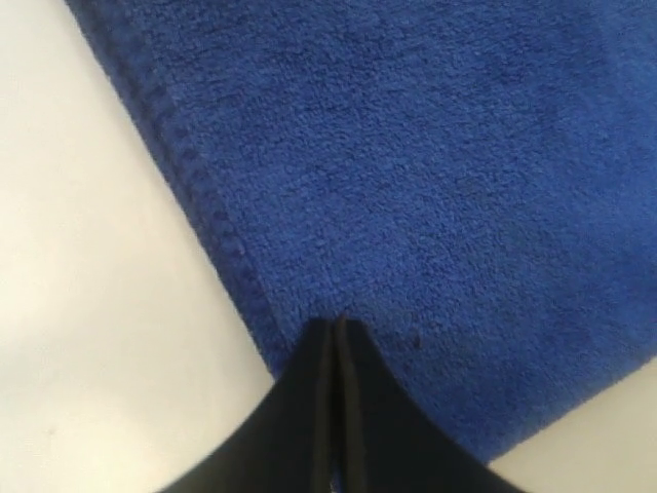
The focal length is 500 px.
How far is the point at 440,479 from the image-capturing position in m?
0.061

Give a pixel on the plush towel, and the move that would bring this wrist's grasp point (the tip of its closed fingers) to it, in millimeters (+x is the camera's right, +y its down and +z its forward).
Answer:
(431, 154), offset (28, -51, 24)

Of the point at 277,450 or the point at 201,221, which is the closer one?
the point at 277,450

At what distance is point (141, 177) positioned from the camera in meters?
0.122

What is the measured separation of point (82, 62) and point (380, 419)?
0.101 meters

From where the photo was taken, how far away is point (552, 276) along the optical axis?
15.4 cm

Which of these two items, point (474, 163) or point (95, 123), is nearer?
point (95, 123)

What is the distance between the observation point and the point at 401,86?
0.465ft

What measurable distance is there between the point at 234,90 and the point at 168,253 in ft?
0.143

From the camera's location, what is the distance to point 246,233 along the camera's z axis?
0.419 feet

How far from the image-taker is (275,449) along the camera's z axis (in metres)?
0.068

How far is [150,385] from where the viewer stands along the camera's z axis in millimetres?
125

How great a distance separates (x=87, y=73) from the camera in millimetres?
118

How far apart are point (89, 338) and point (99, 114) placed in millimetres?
53

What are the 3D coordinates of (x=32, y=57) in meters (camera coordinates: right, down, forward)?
(-0.065, -0.037, 0.112)

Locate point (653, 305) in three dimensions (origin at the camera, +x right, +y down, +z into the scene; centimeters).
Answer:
(10.5, 2.6, 16.5)

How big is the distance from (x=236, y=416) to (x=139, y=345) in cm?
3.1

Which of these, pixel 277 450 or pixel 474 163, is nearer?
pixel 277 450
